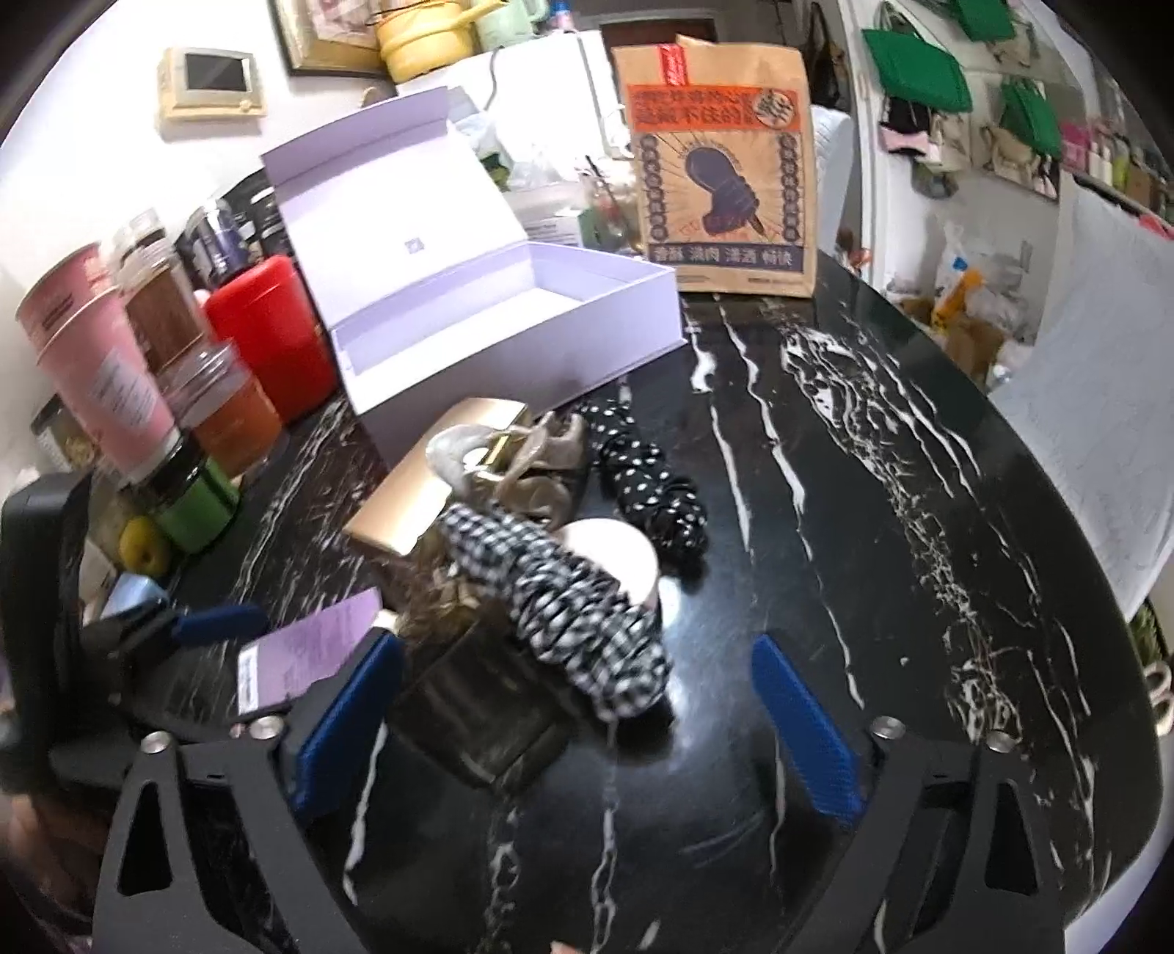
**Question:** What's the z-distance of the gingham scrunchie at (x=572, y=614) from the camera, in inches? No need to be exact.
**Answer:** I'd estimate 5 in.

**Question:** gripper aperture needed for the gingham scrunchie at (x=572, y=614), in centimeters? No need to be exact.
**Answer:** 3 cm or so.

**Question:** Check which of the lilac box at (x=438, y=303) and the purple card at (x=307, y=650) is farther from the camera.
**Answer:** The lilac box.

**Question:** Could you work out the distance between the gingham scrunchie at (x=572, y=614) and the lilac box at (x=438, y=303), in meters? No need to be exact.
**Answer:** Roughly 0.38 m.

